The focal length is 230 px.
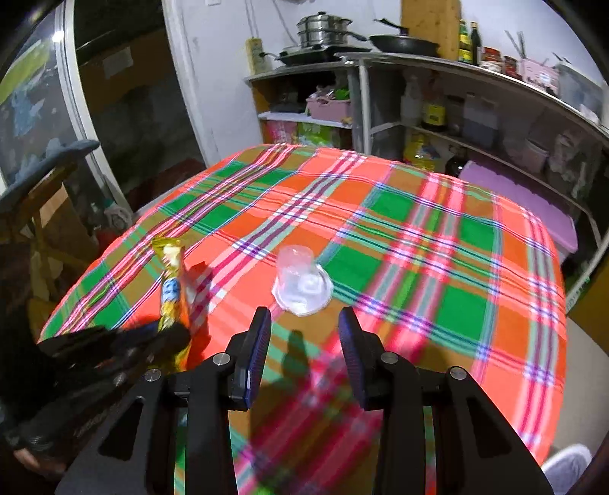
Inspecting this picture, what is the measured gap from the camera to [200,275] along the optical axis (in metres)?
0.219

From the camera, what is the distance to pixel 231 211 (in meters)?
0.297

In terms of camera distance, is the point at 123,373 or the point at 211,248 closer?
the point at 123,373

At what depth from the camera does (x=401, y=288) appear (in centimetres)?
18.1

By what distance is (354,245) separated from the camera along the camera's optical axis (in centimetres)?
22.1

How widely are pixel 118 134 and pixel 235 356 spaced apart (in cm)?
272.2

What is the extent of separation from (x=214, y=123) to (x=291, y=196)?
3.743 ft

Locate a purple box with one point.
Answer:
(525, 198)

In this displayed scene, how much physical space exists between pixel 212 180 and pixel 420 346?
1.295ft

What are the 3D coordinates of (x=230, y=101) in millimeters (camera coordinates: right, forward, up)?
(-403, 1052, 856)

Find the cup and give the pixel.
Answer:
[300,281]

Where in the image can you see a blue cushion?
[49, 160]

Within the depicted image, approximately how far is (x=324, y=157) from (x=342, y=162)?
35 millimetres

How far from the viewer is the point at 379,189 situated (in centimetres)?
27.7

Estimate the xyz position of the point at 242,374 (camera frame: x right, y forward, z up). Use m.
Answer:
(-0.021, 0.071, -0.041)

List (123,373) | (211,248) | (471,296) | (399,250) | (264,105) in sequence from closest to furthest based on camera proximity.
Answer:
(123,373), (471,296), (399,250), (211,248), (264,105)

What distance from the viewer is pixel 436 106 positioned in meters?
0.726

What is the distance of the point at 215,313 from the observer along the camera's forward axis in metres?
0.185

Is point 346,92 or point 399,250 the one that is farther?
point 346,92

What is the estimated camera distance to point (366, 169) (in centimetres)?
30.9
